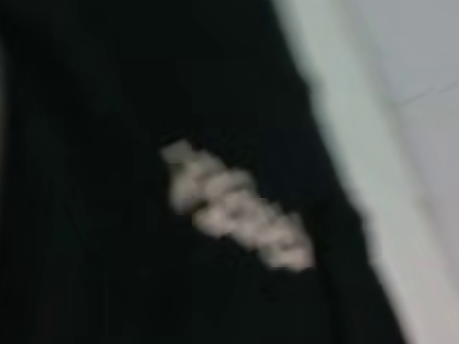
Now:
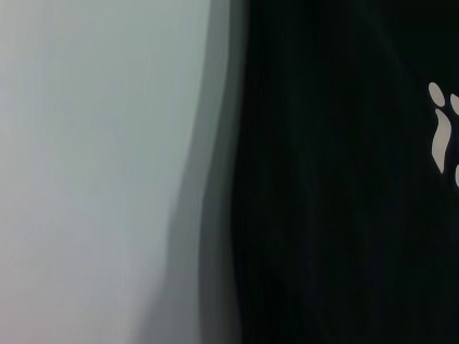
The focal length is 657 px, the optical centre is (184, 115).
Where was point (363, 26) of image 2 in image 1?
[76, 104]
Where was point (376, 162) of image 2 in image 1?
[99, 212]
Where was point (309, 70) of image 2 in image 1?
[30, 137]
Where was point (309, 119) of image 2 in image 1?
[32, 175]
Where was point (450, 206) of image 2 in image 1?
[172, 250]
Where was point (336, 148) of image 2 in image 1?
[60, 199]
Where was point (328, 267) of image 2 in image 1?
[57, 293]
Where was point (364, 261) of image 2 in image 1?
[91, 289]
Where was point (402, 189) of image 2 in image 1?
[125, 234]
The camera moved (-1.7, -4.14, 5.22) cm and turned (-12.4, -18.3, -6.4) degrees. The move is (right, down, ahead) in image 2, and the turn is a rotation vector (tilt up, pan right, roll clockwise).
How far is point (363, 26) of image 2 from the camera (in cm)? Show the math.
Same point in image 1: (76, 104)
Lens distortion: small
Corrected for the turn = (76, 104) rotated by (12.4, 18.3, 6.4) degrees = (298, -42)
Parallax in y = -42 − 26 = -68 px
Pixels from centre = -42 − 115 = -157 px
Depth = (focal length × move down − pixels from centre × move ahead) / parallax = (657 × (-4.14) − (-157) × 5.22) / (-68) = (-2719.98 − (-819.54)) / (-68) = -1900.44 / (-68) = 27.9 cm
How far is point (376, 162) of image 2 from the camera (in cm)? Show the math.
Same point in image 1: (99, 212)
Lens distortion: small
Corrected for the turn = (99, 212) rotated by (12.4, 18.3, 6.4) degrees = (309, 70)
Parallax in y = 70 − 162 = -92 px
Pixels from centre = 70 − 115 = -45 px
Depth = (focal length × move down − pixels from centre × move ahead) / parallax = (657 × (-4.14) − (-45) × 5.22) / (-92) = (-2719.98 − (-234.9)) / (-92) = -2485.08 / (-92) = 27.0 cm
